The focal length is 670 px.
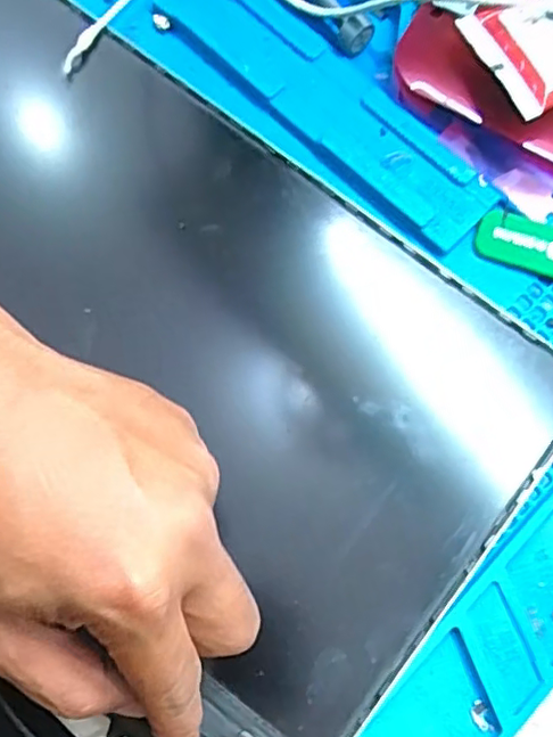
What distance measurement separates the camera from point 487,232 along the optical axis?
320 mm

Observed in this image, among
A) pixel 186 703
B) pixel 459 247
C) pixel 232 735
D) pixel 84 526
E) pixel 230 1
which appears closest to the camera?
pixel 84 526

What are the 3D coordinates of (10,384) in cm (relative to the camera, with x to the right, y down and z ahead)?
(-7.8, 0.6, 19.4)

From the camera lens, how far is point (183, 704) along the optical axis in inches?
7.71

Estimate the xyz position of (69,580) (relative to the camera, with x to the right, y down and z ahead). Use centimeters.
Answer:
(-5.4, 5.6, 16.7)

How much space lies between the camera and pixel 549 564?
0.27 meters

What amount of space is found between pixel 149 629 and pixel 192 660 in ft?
0.11

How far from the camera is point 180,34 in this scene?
35.4 cm

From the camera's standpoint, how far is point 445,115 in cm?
33.1

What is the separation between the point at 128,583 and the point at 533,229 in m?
0.25

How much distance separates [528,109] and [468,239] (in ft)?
0.18

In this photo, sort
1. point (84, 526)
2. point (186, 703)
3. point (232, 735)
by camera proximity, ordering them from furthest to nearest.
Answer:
point (232, 735) > point (186, 703) > point (84, 526)

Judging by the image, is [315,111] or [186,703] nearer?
[186,703]

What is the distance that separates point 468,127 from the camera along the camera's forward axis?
33.2cm

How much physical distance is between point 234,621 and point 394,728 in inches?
3.86

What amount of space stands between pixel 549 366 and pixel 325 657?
0.16m

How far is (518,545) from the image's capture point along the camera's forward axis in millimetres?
273

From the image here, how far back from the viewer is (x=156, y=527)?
17.8 centimetres

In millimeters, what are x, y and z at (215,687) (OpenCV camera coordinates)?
(-24, 125, 243)

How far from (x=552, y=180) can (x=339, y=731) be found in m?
0.26

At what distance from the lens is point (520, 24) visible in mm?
312

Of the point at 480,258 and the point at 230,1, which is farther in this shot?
the point at 230,1

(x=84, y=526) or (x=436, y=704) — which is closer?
(x=84, y=526)
